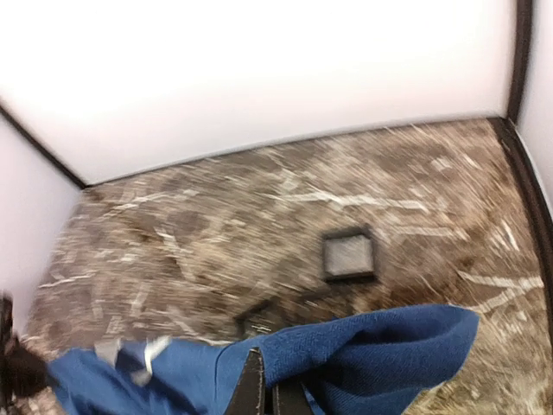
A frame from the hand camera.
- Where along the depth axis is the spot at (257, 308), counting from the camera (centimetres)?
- Around 38.7 centimetres.
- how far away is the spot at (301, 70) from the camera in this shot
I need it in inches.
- Around 17.9 inches.
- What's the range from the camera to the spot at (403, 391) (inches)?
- Around 3.2 inches.
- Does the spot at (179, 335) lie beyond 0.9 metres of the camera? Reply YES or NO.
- NO.
